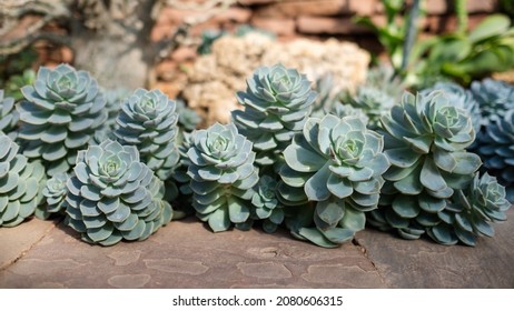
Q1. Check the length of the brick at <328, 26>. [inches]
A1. 8.1 in

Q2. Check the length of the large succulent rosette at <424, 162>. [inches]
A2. 9.0 in

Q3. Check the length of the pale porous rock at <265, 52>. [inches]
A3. 15.5 in

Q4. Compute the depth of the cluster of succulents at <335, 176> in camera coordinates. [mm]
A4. 1138 mm

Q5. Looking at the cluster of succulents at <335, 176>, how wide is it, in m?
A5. 0.152 m

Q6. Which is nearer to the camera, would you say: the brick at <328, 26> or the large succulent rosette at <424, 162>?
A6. the large succulent rosette

